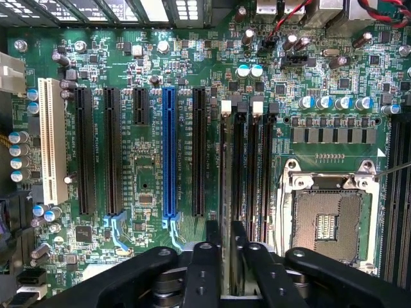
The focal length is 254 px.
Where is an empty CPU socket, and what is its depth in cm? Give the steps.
Pixel: (328, 225)
Endpoints: (294, 220), (357, 227)
Apparent size = sqrt((357 - 294)^2 + (227 - 220)^2) = 63 px
Physical size: about 4.9 cm
Depth = focal length * physical size / apparent size = 254 * 4.9 / 63 = 19.8 cm
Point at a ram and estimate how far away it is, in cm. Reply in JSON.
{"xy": [225, 192], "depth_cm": 18.6}
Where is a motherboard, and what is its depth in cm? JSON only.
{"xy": [148, 186], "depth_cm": 18.9}
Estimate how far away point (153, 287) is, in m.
0.10
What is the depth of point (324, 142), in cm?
17.9
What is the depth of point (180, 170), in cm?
18.7
